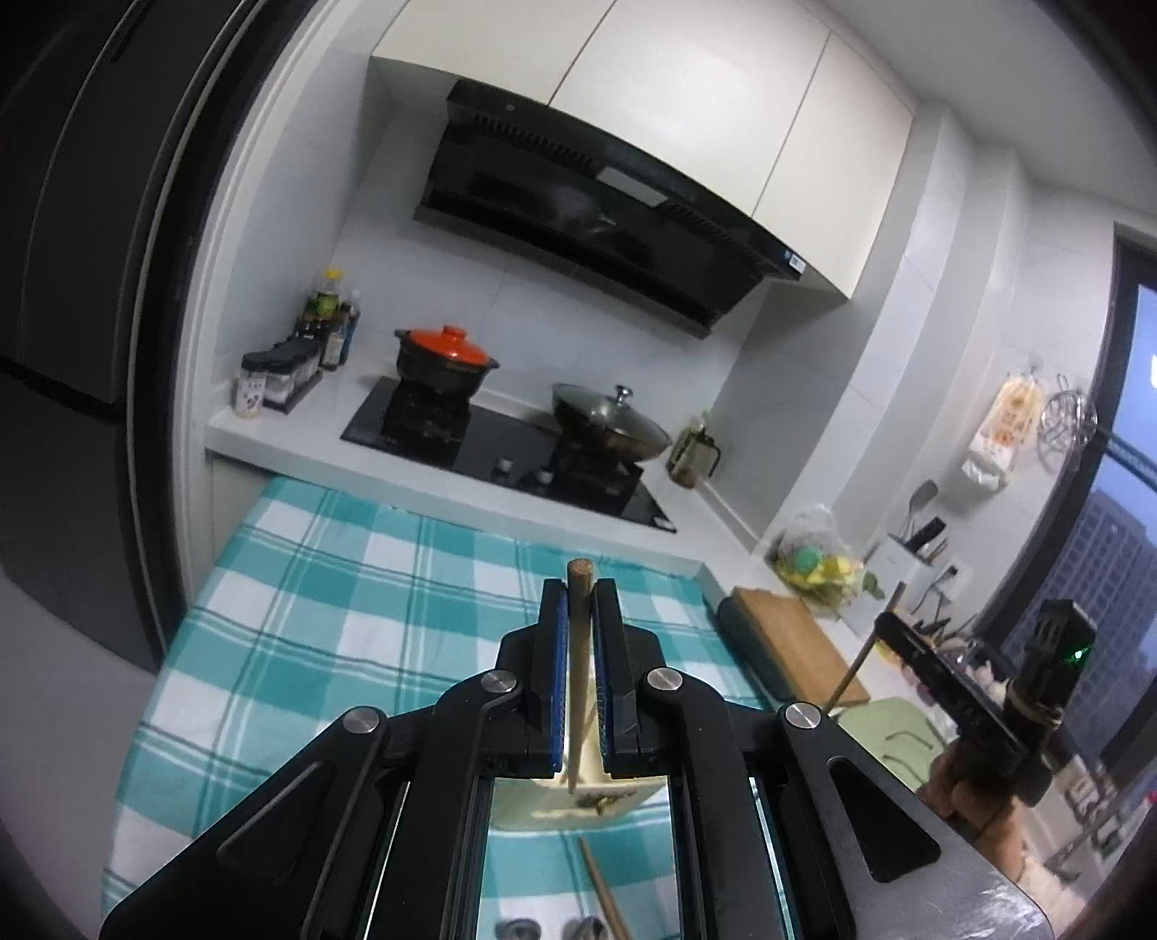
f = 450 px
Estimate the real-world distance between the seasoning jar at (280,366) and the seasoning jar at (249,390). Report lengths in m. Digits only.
0.087

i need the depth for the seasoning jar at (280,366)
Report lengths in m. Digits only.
0.685

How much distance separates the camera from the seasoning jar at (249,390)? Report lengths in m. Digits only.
0.620

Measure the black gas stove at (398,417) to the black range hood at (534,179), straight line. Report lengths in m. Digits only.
0.621

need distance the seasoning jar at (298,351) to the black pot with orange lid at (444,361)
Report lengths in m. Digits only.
0.316

